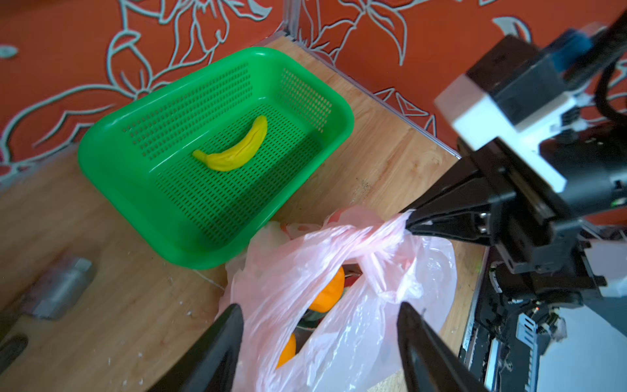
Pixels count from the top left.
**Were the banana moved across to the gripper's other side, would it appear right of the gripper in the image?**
yes

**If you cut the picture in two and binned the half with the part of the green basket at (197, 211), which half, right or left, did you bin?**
left

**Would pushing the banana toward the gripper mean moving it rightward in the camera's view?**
yes

